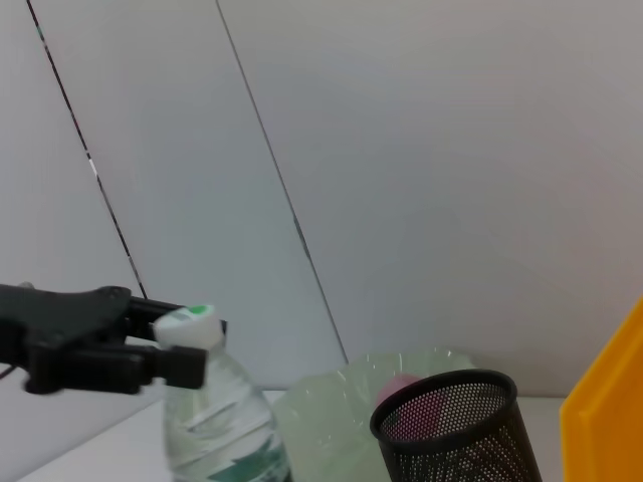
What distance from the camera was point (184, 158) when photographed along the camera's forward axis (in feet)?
2.556

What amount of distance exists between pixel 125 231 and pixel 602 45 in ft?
2.438

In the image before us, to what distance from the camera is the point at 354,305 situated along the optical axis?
0.661 metres

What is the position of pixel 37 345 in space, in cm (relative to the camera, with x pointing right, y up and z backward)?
(-16.6, -5.9, -35.1)

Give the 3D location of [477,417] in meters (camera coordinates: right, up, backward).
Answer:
(0.087, -0.102, -0.357)

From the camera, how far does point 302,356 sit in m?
0.752

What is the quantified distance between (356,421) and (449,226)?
7.92 inches

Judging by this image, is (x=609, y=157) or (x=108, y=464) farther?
(x=108, y=464)

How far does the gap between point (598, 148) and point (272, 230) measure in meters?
0.379

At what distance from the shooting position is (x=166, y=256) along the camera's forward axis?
89.3cm

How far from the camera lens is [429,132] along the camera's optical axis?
52.5cm

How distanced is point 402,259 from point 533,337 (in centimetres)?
14.0

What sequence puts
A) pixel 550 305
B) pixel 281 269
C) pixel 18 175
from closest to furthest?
pixel 550 305
pixel 281 269
pixel 18 175

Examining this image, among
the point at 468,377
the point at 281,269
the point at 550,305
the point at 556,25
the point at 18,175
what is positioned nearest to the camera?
the point at 468,377

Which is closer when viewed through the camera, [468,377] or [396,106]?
[468,377]

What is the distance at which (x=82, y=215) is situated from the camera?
3.047 ft

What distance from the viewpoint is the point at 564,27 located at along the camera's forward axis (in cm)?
42.6

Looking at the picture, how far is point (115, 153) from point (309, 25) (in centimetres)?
43.6

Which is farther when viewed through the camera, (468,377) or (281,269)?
(281,269)

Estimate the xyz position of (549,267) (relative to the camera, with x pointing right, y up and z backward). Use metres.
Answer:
(0.178, -0.021, -0.494)

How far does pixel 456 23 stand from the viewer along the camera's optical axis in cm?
47.6

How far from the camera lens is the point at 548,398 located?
0.536 m

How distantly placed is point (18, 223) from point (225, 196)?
0.334 metres
